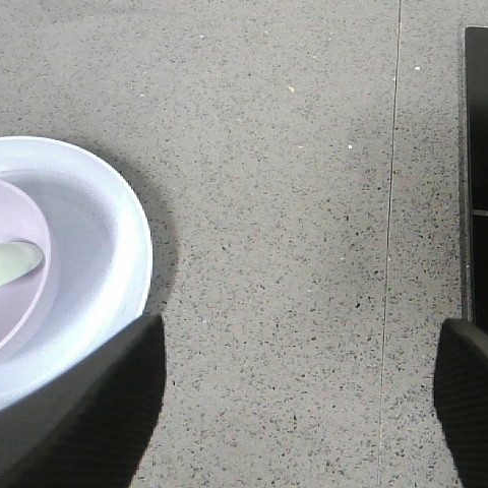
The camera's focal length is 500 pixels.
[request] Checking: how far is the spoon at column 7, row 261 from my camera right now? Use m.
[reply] 0.338 m
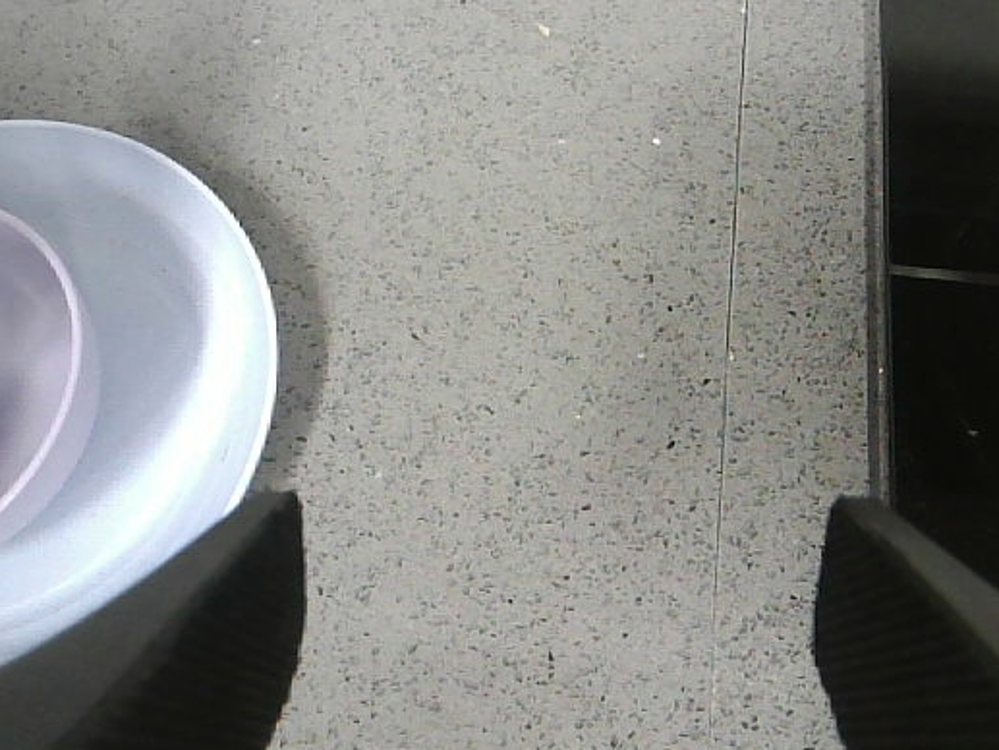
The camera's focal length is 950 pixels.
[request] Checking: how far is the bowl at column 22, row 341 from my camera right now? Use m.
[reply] 0.353 m
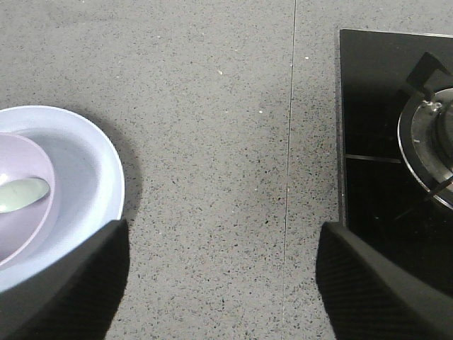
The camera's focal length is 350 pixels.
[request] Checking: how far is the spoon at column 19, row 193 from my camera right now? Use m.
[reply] 0.337 m
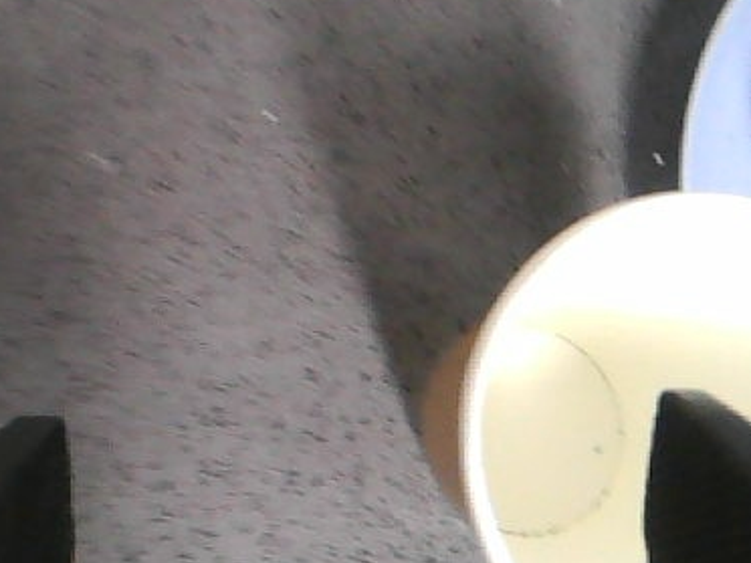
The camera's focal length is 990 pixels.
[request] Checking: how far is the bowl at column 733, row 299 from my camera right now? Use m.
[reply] 0.212 m
